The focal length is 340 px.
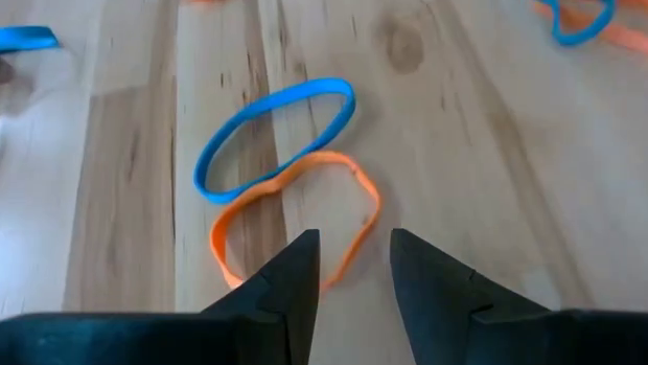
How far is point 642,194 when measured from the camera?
12.0 centimetres

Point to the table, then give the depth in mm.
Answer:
[483,132], 136 mm

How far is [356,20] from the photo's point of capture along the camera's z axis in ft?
0.547

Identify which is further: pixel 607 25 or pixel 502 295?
pixel 607 25

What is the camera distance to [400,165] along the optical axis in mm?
134

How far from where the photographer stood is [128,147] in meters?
0.151

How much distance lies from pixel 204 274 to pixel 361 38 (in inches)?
4.94

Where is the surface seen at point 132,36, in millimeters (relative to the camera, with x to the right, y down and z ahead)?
(-101, -77, 179)

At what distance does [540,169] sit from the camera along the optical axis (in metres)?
0.127

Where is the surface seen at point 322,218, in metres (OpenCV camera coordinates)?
(-0.001, 0.014, 0.129)

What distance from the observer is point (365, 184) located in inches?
5.12

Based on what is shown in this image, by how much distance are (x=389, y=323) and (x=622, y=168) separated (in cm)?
10.5

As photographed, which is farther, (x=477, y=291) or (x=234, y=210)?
(x=234, y=210)

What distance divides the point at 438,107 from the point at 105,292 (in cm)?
15.0

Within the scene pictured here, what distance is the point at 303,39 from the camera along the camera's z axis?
165 mm

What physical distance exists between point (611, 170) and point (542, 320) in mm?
116

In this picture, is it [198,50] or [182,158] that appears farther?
[198,50]

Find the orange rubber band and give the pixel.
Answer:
[295,222]

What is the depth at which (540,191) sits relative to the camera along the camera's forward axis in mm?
124
